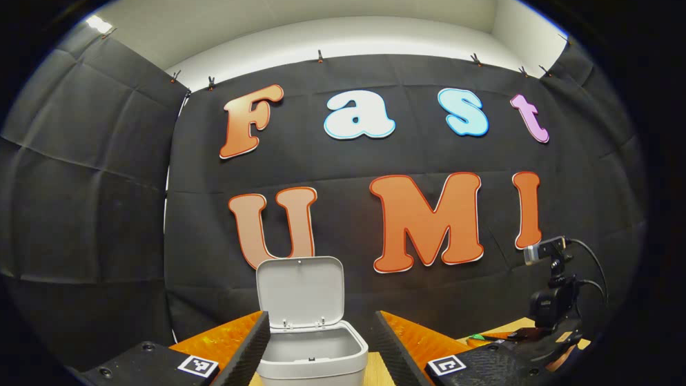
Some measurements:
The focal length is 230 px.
> Identify whichever of pixel (154, 100) and pixel (261, 277) lies farther from the camera.
pixel (154, 100)
> Along the viewing direction, how far away is pixel (303, 182)?
73.9 cm
> From this vantage point, how far off is pixel (477, 143)?
70.3 cm
> what is distance between pixel (477, 143) and pixel (261, 277)
85.9 cm
> Quick one: depth of pixel (490, 108)?
73.4 cm
